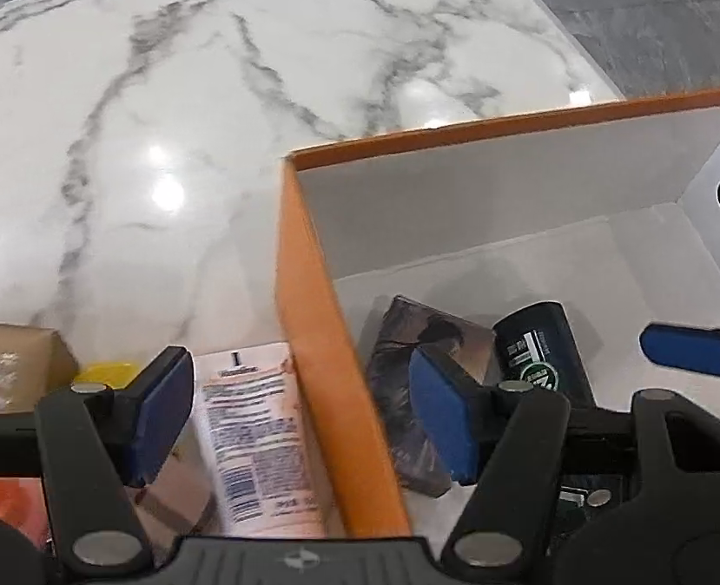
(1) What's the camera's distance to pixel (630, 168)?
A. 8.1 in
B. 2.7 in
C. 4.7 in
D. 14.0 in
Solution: D. 14.0 in
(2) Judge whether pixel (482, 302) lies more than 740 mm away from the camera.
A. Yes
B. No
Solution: B. No
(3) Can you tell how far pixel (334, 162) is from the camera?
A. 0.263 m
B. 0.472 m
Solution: A. 0.263 m
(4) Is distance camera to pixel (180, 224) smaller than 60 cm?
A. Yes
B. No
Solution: A. Yes
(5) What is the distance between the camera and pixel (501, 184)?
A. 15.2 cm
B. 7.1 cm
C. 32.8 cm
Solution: C. 32.8 cm
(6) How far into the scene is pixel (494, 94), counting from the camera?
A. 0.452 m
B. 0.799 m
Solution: A. 0.452 m
